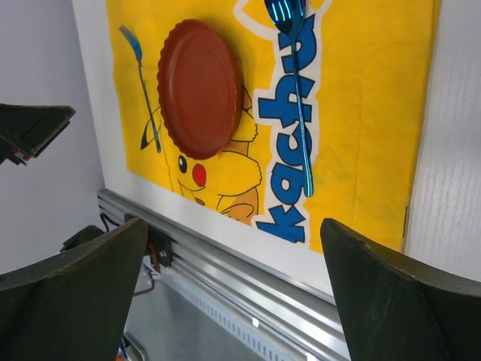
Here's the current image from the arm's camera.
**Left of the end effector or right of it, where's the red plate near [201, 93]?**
left

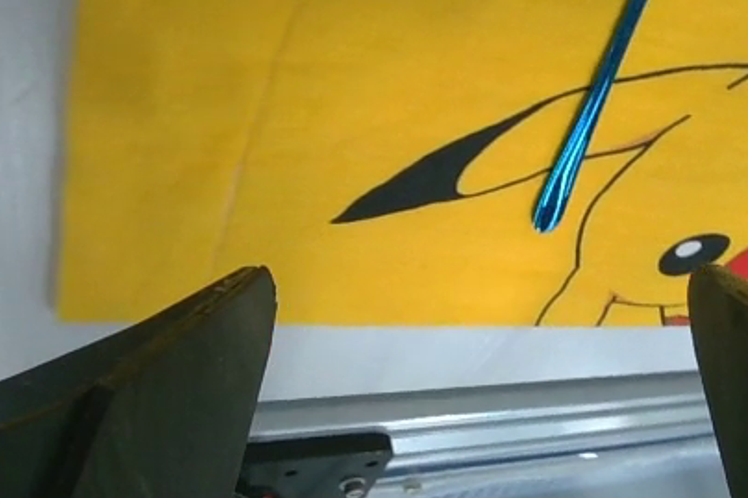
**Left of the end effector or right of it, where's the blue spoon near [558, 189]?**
right

